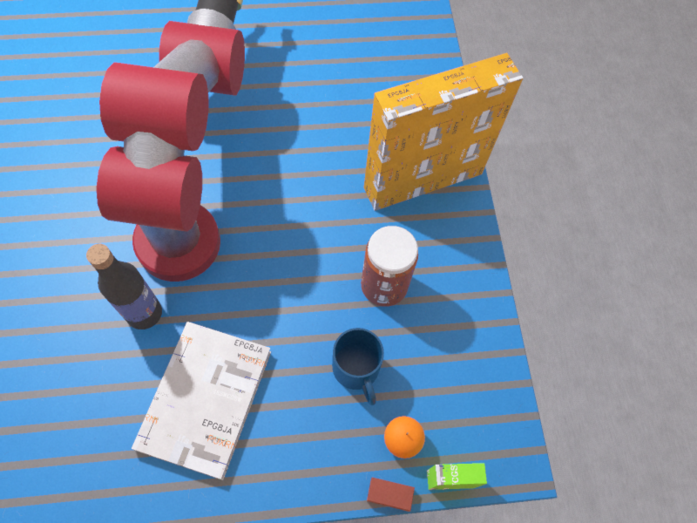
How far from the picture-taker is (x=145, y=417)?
3.110 feet

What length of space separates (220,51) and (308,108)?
0.24 meters

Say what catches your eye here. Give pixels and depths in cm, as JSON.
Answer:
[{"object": "box", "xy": [456, 476], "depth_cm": 87.2}, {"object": "jar", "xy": [389, 265], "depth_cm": 92.3}, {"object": "mug", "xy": [358, 361], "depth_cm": 101.4}]

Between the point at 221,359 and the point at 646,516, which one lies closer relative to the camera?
the point at 221,359

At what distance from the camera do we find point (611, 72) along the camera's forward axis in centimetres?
225.5

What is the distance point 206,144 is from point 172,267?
26.9cm

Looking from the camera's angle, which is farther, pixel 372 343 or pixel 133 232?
pixel 133 232

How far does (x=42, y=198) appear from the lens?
3.665 ft

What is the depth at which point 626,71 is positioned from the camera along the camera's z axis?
2261 mm

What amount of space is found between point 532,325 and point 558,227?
35.0 centimetres

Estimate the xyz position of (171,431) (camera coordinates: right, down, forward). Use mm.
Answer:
(-265, 253, 941)

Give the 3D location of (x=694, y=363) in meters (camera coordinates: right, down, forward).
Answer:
(1.004, 0.297, 1.826)

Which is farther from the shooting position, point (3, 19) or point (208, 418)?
point (3, 19)

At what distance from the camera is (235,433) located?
3.093 ft

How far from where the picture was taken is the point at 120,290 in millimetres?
889

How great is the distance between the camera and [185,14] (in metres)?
1.30

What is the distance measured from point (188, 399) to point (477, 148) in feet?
2.04

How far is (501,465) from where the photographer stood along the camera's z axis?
96.0 cm
